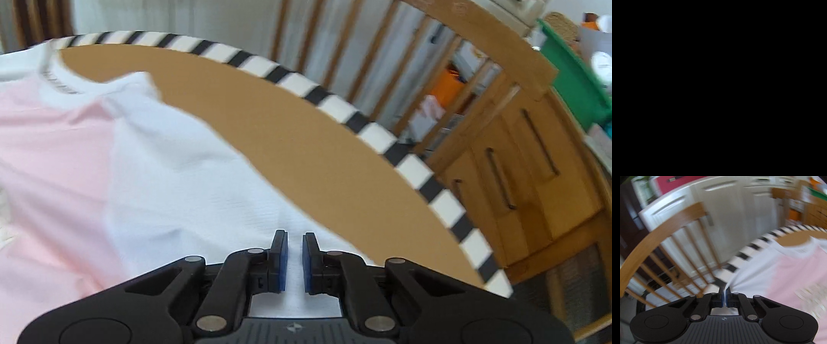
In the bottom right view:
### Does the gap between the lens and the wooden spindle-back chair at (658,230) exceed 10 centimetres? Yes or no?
Yes

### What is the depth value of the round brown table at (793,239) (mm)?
250 millimetres

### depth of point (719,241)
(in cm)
92.1 centimetres

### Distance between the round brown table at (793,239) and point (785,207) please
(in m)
0.895 metres

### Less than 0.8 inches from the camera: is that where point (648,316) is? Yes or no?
No

